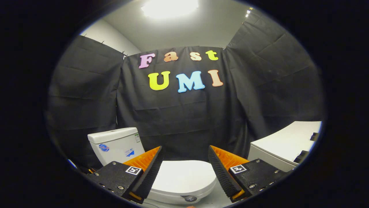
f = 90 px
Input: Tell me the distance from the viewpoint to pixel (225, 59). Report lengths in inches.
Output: Pixel (225, 59) sits about 53.2 in away.
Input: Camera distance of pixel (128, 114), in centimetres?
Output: Around 105.4 cm.
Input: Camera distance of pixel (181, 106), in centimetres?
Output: Somewhere near 118.2 cm.
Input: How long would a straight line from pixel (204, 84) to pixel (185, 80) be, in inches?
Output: Approximately 10.9 in.
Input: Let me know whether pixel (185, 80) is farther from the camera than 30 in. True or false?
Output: True.
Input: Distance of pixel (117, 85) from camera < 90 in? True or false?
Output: True.
